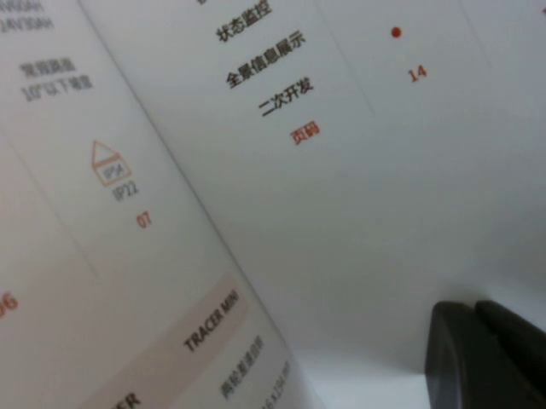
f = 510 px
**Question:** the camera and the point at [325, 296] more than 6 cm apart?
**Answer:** Yep.

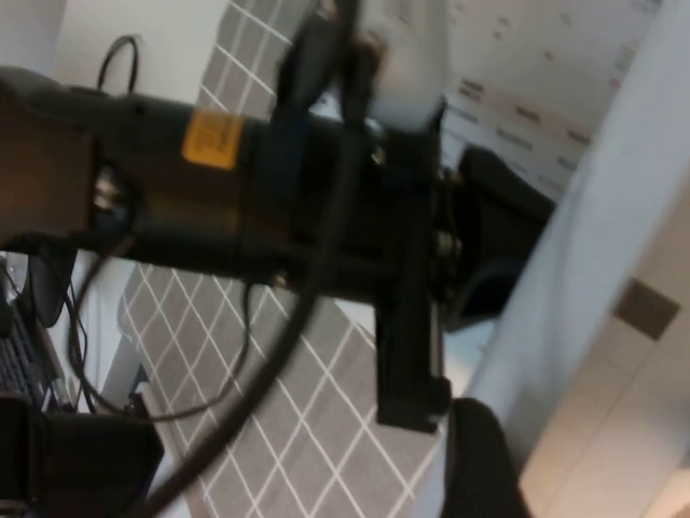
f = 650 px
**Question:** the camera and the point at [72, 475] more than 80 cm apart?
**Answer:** Nope.

